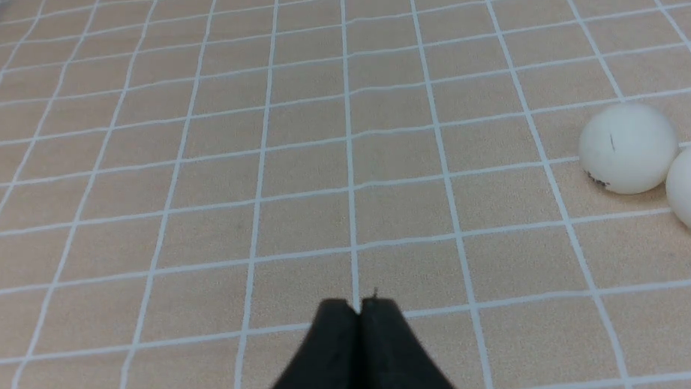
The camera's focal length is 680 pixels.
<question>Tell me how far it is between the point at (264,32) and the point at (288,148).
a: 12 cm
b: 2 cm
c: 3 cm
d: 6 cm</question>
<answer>a</answer>
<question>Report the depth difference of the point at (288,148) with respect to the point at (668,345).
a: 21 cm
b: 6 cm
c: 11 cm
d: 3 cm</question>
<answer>c</answer>
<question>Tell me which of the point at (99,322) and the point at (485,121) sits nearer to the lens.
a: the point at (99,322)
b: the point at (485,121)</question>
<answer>a</answer>
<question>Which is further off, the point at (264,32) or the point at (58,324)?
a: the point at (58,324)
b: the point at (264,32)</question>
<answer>b</answer>
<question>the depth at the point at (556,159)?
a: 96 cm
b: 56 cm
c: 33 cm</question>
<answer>c</answer>
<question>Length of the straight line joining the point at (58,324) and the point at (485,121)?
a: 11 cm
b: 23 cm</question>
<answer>b</answer>
